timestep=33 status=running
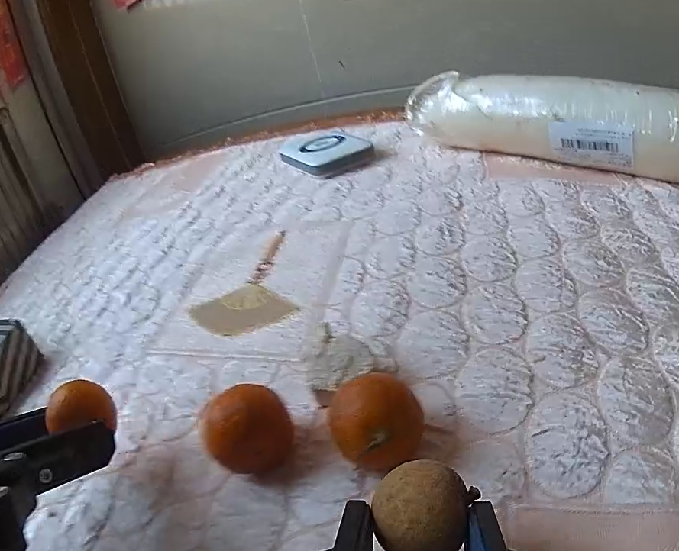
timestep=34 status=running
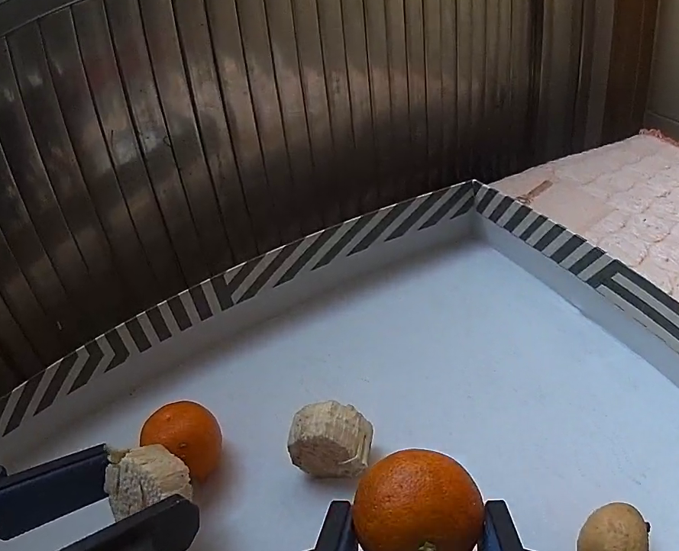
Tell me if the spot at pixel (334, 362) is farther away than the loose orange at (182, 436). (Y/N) Y.
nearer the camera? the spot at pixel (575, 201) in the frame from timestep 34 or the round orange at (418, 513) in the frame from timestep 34 The round orange at (418, 513) in the frame from timestep 34.
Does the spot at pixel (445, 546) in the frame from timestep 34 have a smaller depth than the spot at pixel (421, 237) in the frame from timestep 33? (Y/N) Y.
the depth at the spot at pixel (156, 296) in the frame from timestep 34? ~35 centimeters.
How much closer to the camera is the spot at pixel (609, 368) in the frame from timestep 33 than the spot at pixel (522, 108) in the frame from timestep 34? 35 centimeters.
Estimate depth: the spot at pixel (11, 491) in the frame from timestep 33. ~10 centimeters.
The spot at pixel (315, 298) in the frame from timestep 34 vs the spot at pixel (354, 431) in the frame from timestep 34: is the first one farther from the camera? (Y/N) Y.
